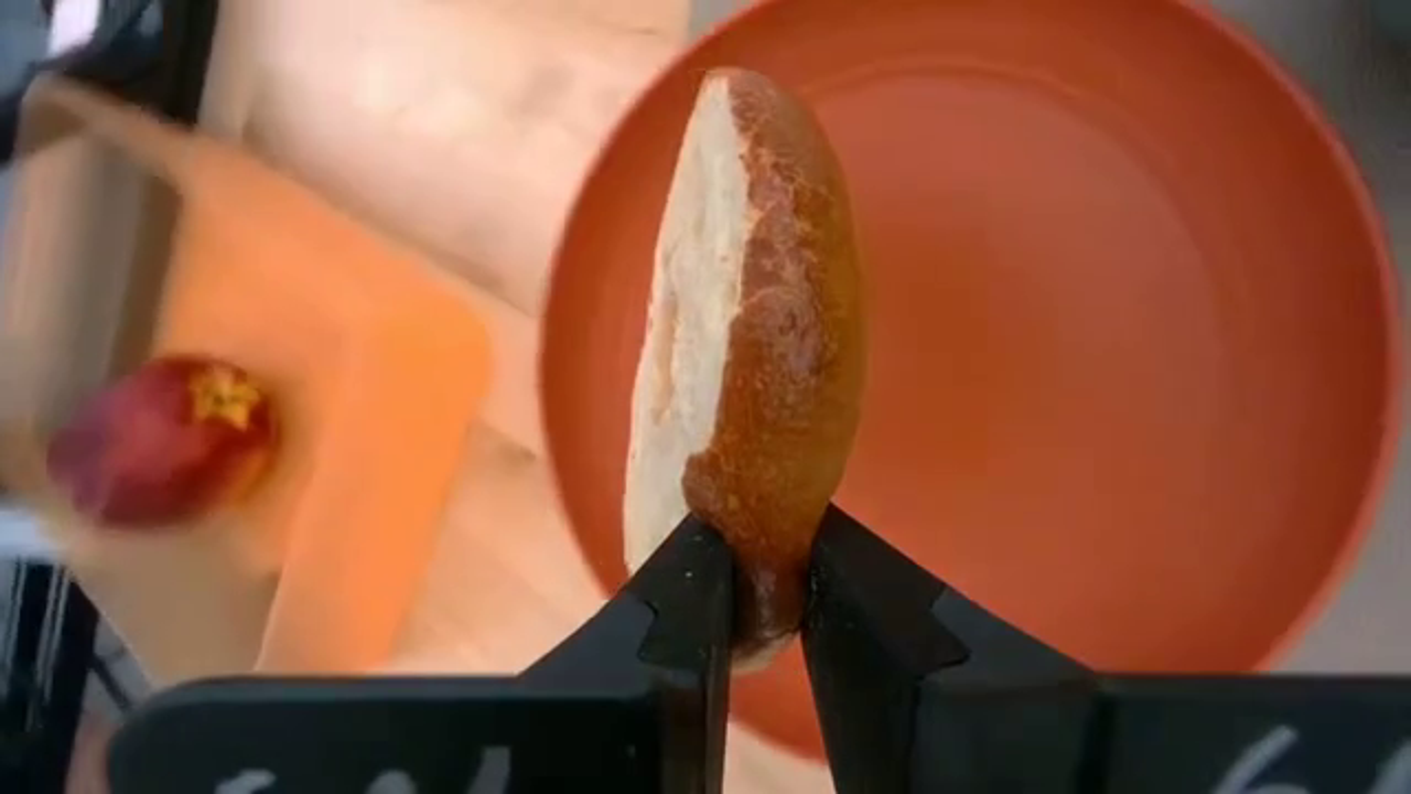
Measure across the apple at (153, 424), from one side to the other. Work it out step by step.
Actual span ≈ 6.6 cm
Edge pixels: (125, 378), (205, 510)
Span in the image = √((205 - 125)² + (510 - 378)²) = 154 px
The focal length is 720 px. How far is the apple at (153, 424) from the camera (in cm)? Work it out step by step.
Depth = focal length × actual span / span in the image = 720 × 6.6 / 154 = 30.9 cm
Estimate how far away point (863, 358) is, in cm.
9.3
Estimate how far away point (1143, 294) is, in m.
0.17
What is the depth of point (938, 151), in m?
0.19
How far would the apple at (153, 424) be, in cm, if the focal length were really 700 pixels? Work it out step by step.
Depth = focal length × actual span / span in the image = 700 × 6.6 / 154 = 30.0 cm
